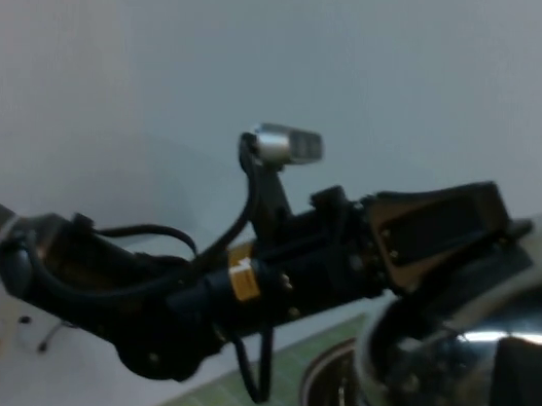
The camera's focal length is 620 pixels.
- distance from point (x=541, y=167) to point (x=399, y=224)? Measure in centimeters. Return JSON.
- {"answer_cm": 36.6}
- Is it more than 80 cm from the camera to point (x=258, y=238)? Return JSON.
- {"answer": false}
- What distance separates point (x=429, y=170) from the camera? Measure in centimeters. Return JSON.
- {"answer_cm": 70.6}
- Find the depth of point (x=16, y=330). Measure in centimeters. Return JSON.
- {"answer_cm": 91.9}
